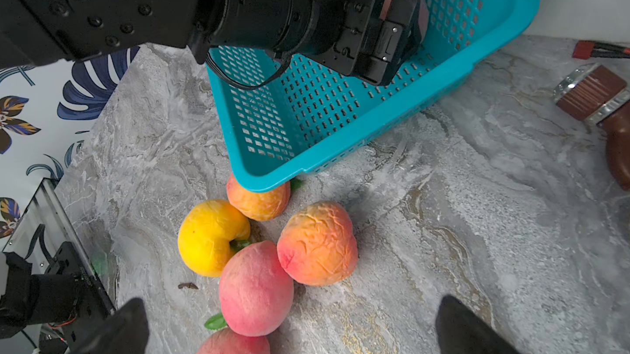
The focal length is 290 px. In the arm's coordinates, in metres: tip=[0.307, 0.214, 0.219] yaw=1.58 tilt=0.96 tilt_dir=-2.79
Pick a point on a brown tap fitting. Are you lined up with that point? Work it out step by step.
Brown tap fitting: pixel (592, 95)
Where the gripper would land, going straight down: (394, 297)
Offset right in the image: about 0.166 m
Offset up in the image: about 0.130 m
Image right, in the arm's axes = (cos(yaw), sin(yaw)) = (cos(1.58), sin(1.58)) = (-0.009, 1.000)
Image up, in the arm's axes = (-sin(yaw), cos(yaw)) = (-1.000, -0.009)
Move = offset right * image right + offset up * image up = 0.166 * (-0.009, 1.000) + 0.130 * (-1.000, -0.009) = (-0.131, 0.165) m
Target = tip + move = (0.307, 0.214) + (-0.131, 0.165) = (0.176, 0.379) m
Length of the move = sqrt((-0.131)^2 + 0.165^2) = 0.211 m
Lined up (within 0.02 m)? 0.211 >= 0.02, so no
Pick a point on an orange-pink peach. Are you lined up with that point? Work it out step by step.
Orange-pink peach: pixel (318, 244)
Where the gripper would land, going straight down: (394, 297)
Offset right in the image: about -0.049 m
Offset up in the image: about 0.038 m
Image right, in the arm's axes = (cos(yaw), sin(yaw)) = (cos(1.58), sin(1.58)) = (-0.009, 1.000)
Image up, in the arm's axes = (-sin(yaw), cos(yaw)) = (-1.000, -0.009)
Move = offset right * image right + offset up * image up = -0.049 * (-0.009, 1.000) + 0.038 * (-1.000, -0.009) = (-0.038, -0.049) m
Target = tip + move = (0.307, 0.214) + (-0.038, -0.049) = (0.269, 0.165) m
Length of the move = sqrt((-0.038)^2 + (-0.049)^2) = 0.062 m
Lined up (within 0.02 m)? 0.062 >= 0.02, so no
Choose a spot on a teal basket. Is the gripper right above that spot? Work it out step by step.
Teal basket: pixel (294, 124)
Where the gripper would land, going straight down: (394, 297)
Offset right in the image: about -0.098 m
Offset up in the image: about 0.184 m
Image right, in the arm's axes = (cos(yaw), sin(yaw)) = (cos(1.58), sin(1.58)) = (-0.009, 1.000)
Image up, in the arm's axes = (-sin(yaw), cos(yaw)) = (-1.000, -0.009)
Move = offset right * image right + offset up * image up = -0.098 * (-0.009, 1.000) + 0.184 * (-1.000, -0.009) = (-0.183, -0.100) m
Target = tip + move = (0.307, 0.214) + (-0.183, -0.100) = (0.124, 0.114) m
Length of the move = sqrt((-0.183)^2 + (-0.100)^2) = 0.209 m
Lined up (within 0.02 m)? 0.209 >= 0.02, so no
